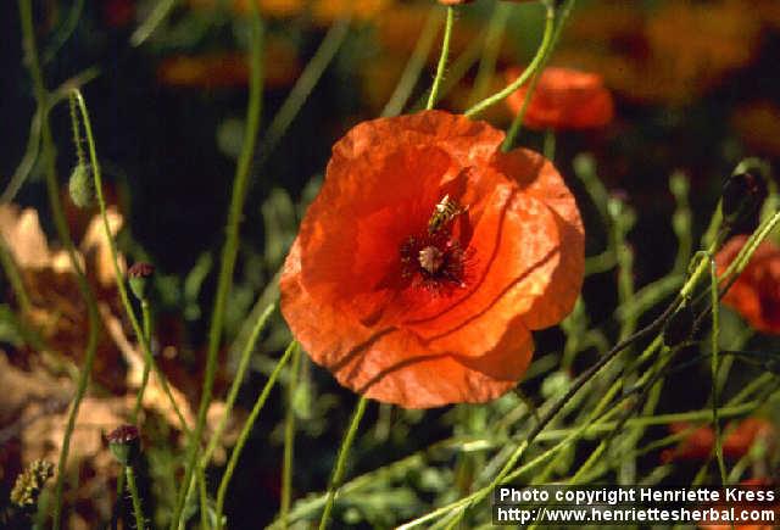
the dark flower center at (433, 261) - width	18 millimeters
the seed pod at (742, 195) - width	11 millimeters
depth at the dark flower center at (433, 261)	407 millimeters
dist the dark flower center at (433, 261) to the green stem at (115, 257)	87 millimeters
